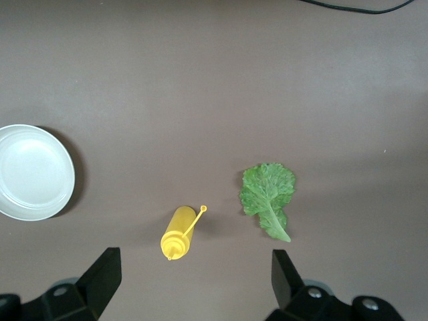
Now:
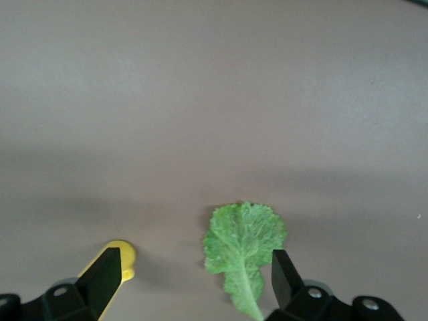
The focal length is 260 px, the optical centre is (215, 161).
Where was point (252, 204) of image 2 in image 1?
[268, 164]
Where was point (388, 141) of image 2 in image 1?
[351, 103]
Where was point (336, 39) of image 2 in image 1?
[301, 44]
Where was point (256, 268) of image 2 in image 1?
[279, 207]
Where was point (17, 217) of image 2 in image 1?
[114, 203]
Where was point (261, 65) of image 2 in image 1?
[255, 71]
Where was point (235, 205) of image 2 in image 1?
[256, 167]
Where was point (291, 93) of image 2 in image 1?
[279, 85]
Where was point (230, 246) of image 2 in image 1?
[258, 194]
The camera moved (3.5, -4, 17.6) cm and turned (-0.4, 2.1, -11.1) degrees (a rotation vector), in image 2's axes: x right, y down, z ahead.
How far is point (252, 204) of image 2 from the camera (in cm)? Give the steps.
Match in image 1: (268, 164)
Lens distortion: small
Corrected for the turn = (268, 164) rotated by (0.4, -2.1, 11.1) degrees = (257, 171)
Parallax in y = 171 - 204 = -33 px
Pixels from centre = 171 - 161 = 10 px
Depth = (focal length * move down - pixels from centre * move ahead) / parallax = (260 * (-4) - 10 * 17.6) / (-33) = (-1040 - 176) / (-33) = -1216 / (-33) = 36.8 cm
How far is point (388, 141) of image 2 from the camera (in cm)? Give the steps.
Match in image 1: (351, 103)
Lens distortion: small
Corrected for the turn = (351, 103) rotated by (0.4, -2.1, 11.1) degrees = (348, 128)
Parallax in x = 348 - 388 = -40 px
Pixels from centre = 348 - 215 = 133 px
Depth = (focal length * move right - pixels from centre * move ahead) / parallax = (260 * 3.5 - 133 * 17.6) / (-40) = (910 - 2340.8) / (-40) = -1430.8 / (-40) = 35.8 cm
